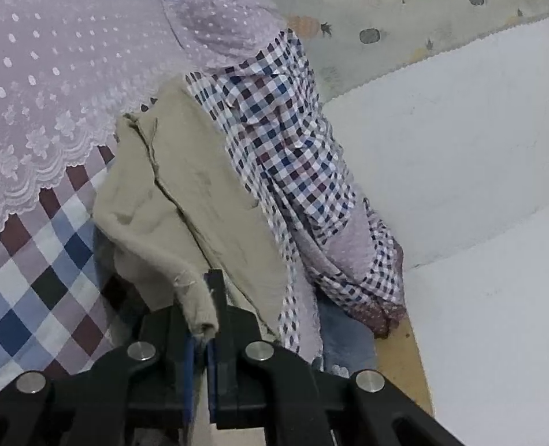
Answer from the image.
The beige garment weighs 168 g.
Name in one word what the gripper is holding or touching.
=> Garment
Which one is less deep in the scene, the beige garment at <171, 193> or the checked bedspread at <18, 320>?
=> checked bedspread
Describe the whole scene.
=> A black gripper reaches over checked bedding, with a beige garment bunched up in front of it. A bundled small-check quilt lies beside the garment, and a lilac cloth with a lacy scalloped edge is at the upper left. A plain white wall fills the right side.
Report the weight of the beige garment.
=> 168 g
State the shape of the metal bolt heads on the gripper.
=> The bolt heads are round.
